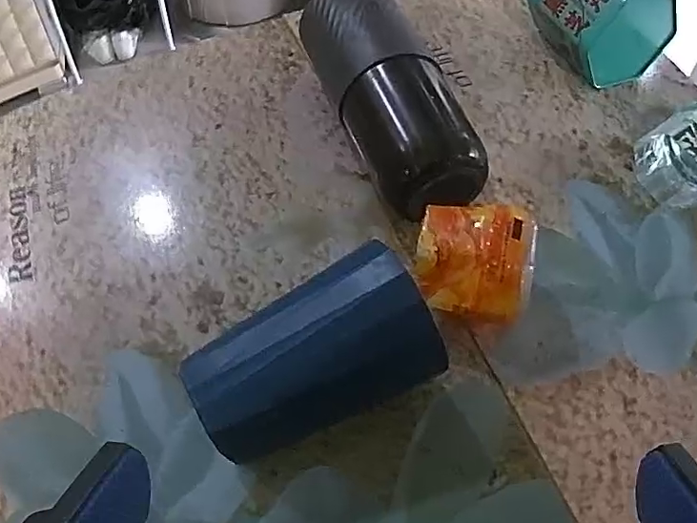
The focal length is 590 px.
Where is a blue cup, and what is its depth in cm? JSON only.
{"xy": [353, 338], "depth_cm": 25.8}
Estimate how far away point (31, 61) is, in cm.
133.8
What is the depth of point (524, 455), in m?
0.302
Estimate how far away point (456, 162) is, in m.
0.329
